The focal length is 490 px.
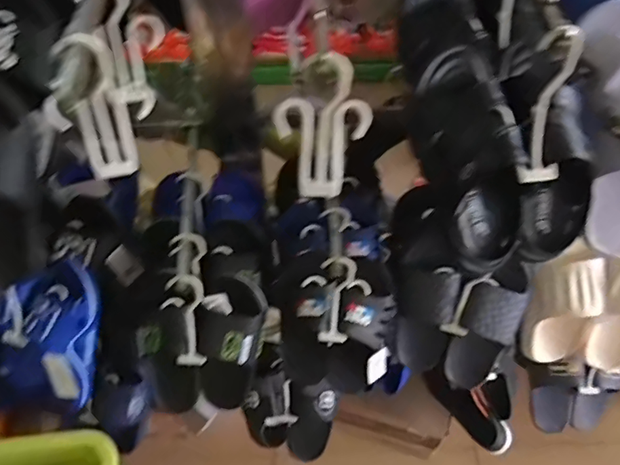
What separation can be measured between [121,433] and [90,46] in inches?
34.51

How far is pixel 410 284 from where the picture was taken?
2.739 feet

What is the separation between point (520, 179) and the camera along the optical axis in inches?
21.53

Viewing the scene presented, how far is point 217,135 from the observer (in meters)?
1.007

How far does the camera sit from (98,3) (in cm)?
54.4

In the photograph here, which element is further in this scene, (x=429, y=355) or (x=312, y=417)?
(x=312, y=417)

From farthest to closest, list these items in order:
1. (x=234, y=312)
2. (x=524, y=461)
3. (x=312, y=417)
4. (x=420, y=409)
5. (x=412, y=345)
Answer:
(x=524, y=461)
(x=420, y=409)
(x=312, y=417)
(x=412, y=345)
(x=234, y=312)

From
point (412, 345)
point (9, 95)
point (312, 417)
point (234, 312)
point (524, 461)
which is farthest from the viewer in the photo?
point (524, 461)

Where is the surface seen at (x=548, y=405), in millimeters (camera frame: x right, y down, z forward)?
(540, 392, 1116)

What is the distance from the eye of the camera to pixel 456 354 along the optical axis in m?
0.836

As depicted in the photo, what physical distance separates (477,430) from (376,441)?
0.400 m

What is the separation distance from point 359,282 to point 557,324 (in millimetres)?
338

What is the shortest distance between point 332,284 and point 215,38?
475 millimetres

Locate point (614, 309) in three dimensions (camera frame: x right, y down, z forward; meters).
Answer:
(0.477, 0.120, 0.771)

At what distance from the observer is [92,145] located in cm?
55.4

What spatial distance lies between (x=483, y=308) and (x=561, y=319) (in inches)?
5.26

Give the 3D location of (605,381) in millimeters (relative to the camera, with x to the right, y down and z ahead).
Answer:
(650, 329, 1086)

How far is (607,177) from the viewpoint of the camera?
0.588 metres

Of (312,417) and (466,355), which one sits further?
(312,417)

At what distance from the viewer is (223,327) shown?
30.76 inches

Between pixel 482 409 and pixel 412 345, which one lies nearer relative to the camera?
pixel 412 345

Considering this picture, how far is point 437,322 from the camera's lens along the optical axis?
811mm

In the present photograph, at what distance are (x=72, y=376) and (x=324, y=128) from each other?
594mm
